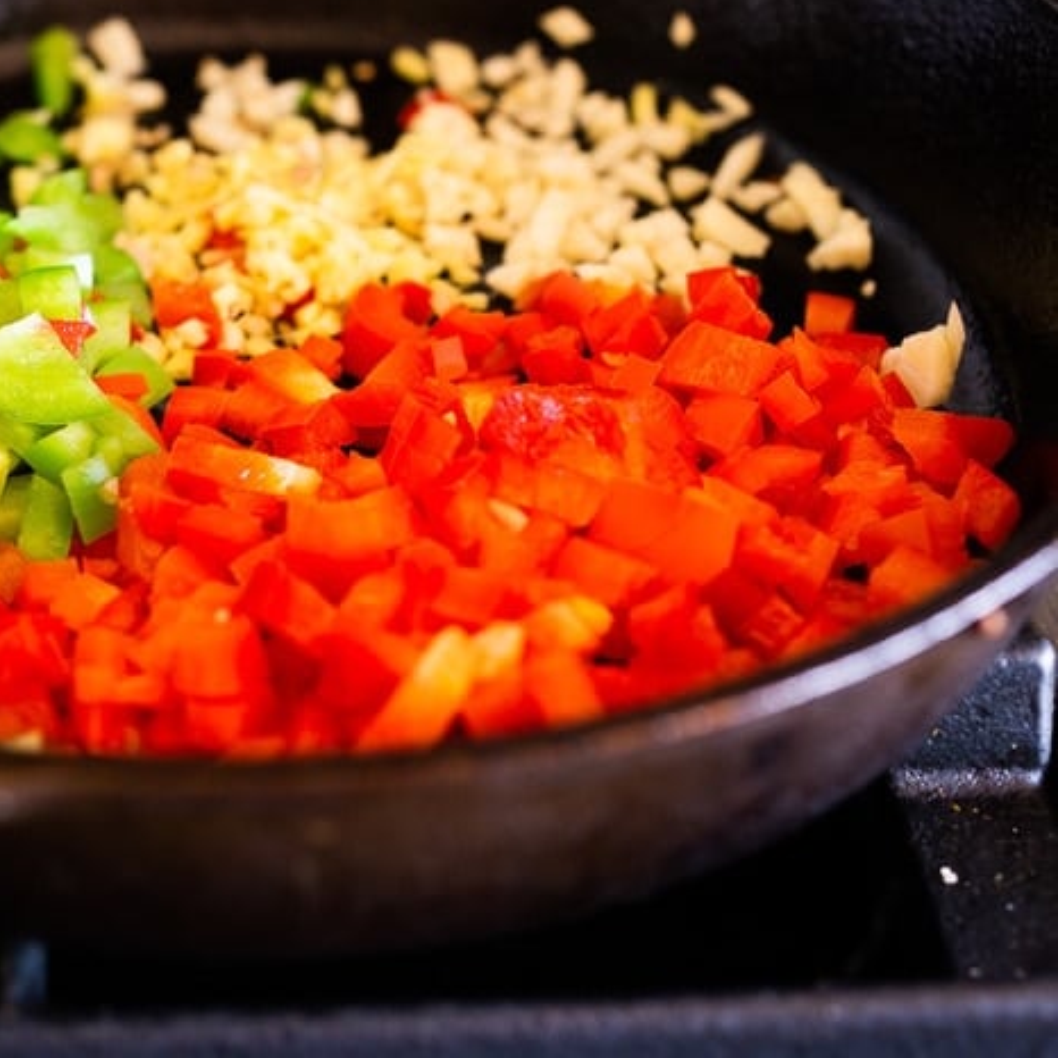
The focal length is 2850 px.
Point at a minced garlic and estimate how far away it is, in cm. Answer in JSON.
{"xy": [437, 185], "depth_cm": 46.0}
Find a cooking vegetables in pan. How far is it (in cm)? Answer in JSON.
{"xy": [216, 409], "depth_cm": 41.7}
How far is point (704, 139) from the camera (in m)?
0.479
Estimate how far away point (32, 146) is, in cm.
48.0
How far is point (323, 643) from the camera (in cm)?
35.3
